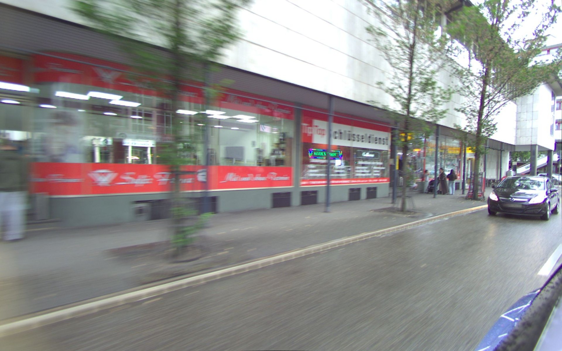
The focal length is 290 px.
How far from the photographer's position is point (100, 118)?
9.65 m

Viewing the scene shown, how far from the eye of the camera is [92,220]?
6589mm

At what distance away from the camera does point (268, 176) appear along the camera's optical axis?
9878mm

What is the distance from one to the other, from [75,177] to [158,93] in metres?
3.33

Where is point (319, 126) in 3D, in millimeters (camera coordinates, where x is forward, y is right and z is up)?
(11438, 1655, 1723)

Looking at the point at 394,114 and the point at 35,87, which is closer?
the point at 35,87

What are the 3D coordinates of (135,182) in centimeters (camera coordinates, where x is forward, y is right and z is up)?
(719, -349, -24)

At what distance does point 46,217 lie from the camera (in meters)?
6.18

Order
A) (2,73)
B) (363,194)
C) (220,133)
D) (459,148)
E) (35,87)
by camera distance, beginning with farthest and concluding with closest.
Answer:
(459,148), (363,194), (220,133), (35,87), (2,73)

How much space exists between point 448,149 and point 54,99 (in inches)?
860

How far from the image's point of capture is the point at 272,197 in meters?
10.1

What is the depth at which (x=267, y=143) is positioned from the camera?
38.5ft

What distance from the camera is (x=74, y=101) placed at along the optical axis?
846cm

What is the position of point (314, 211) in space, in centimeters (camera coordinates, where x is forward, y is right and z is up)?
(942, 121, -124)

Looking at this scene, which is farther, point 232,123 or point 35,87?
point 232,123

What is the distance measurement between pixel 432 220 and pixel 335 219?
10.8 feet

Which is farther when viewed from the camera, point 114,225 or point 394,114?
point 394,114

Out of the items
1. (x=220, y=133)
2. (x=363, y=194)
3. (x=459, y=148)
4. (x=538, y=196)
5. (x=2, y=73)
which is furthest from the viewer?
(x=459, y=148)

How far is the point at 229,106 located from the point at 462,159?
20249 millimetres

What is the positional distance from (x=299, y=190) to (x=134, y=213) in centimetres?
565

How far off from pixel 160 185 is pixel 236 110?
3.45 m

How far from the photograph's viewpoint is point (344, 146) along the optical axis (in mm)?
13848

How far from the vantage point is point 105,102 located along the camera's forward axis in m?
8.58
